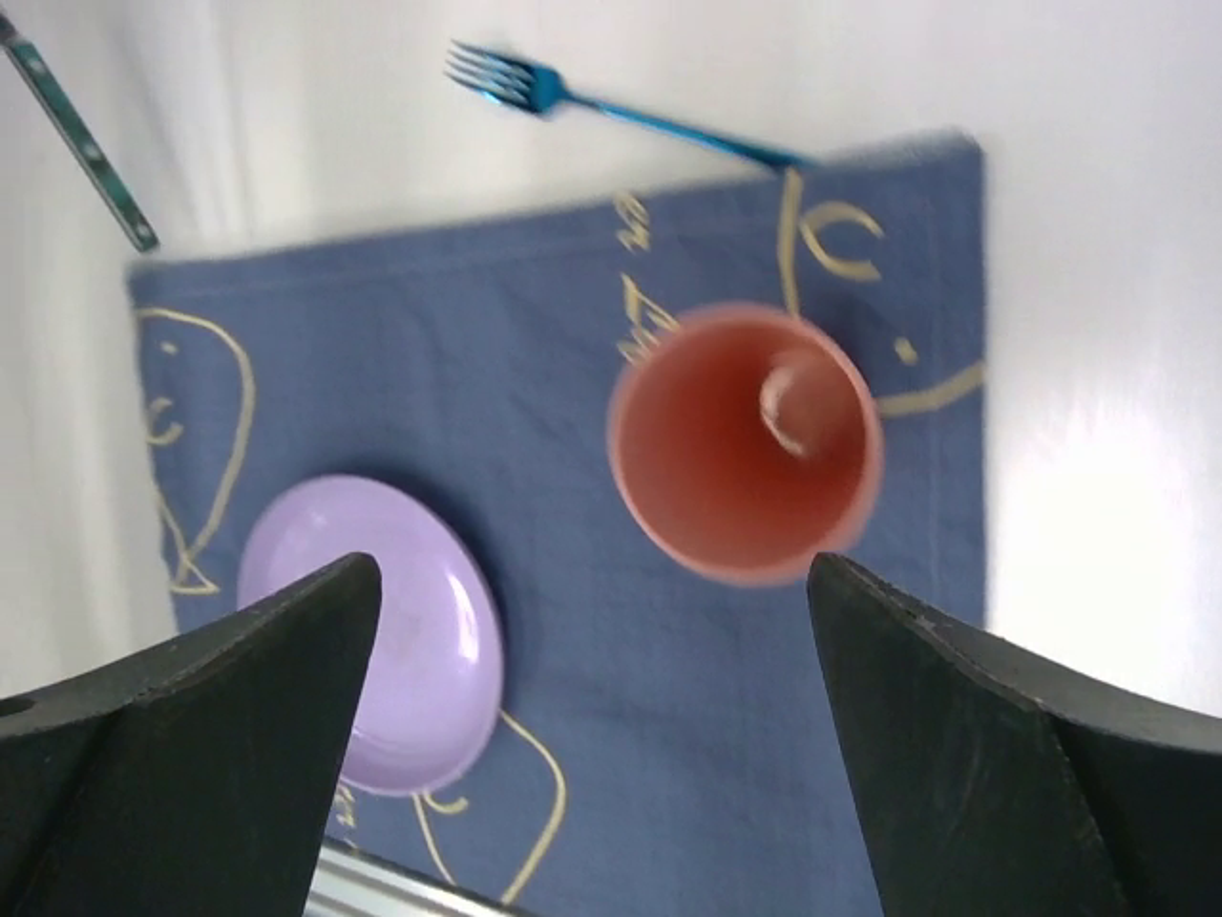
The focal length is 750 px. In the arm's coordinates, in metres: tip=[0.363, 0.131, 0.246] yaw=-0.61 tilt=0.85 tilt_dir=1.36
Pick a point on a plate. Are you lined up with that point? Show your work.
Plate: pixel (430, 698)
Going straight down, the gripper lands at: (785, 462)
Gap right in the picture ≈ -0.215 m
Gap up in the picture ≈ -0.160 m
Picture right, in the arm's axes = (cos(yaw), sin(yaw)) = (cos(-0.61), sin(-0.61)) = (0.820, -0.573)
Picture up, in the arm's axes = (-sin(yaw), cos(yaw)) = (0.573, 0.820)
Move = gap right × picture right + gap up × picture up = -0.215 × (0.820, -0.573) + (-0.160) × (0.573, 0.820) = (-0.268, -0.008) m
Goal = tip + move = (0.363, 0.131) + (-0.268, -0.008) = (0.095, 0.123) m
Length of the move = √((-0.268)² + (-0.008)²) = 0.268 m
Lined up (within 0.02 m)? 0.268 ≥ 0.02, so no
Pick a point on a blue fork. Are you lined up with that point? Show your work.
Blue fork: pixel (527, 86)
Going straight down, the gripper lands at: (785, 462)
Gap right in the picture ≈ -0.137 m
Gap up in the picture ≈ 0.186 m
Picture right, in the arm's axes = (cos(yaw), sin(yaw)) = (cos(-0.61), sin(-0.61)) = (0.820, -0.573)
Picture up, in the arm's axes = (-sin(yaw), cos(yaw)) = (0.573, 0.820)
Move = gap right × picture right + gap up × picture up = -0.137 × (0.820, -0.573) + 0.186 × (0.573, 0.820) = (-0.006, 0.231) m
Goal = tip + move = (0.363, 0.131) + (-0.006, 0.231) = (0.357, 0.362) m
Length of the move = √((-0.006)² + 0.231²) = 0.231 m
Lined up (within 0.02 m)? 0.231 ≥ 0.02, so no
